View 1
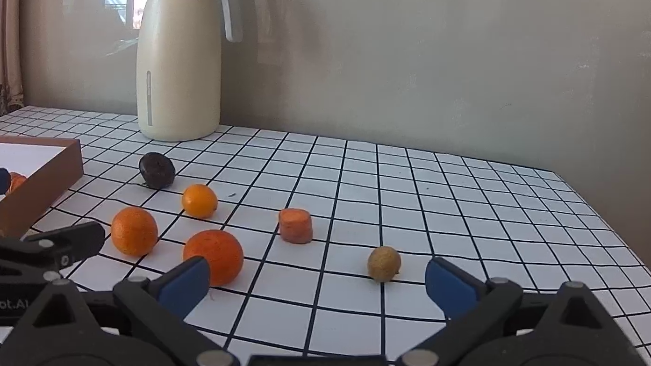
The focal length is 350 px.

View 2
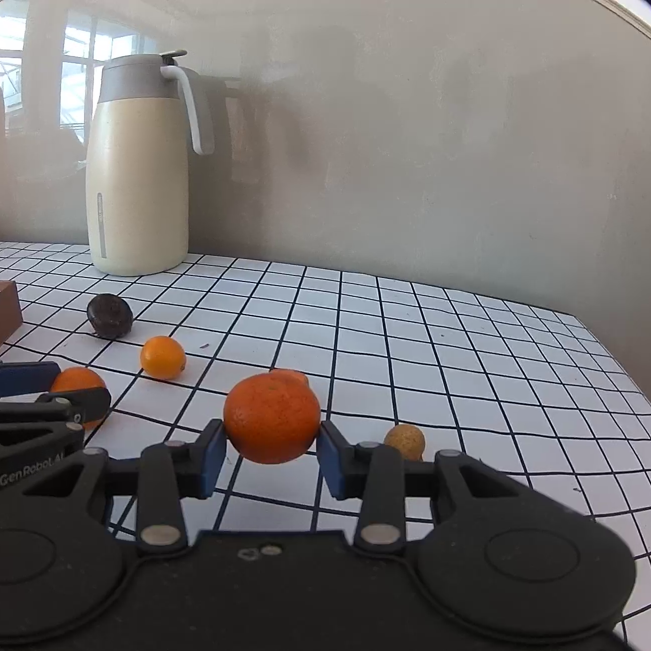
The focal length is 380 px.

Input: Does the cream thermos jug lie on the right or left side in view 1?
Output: Left.
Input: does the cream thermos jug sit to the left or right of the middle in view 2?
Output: Left.
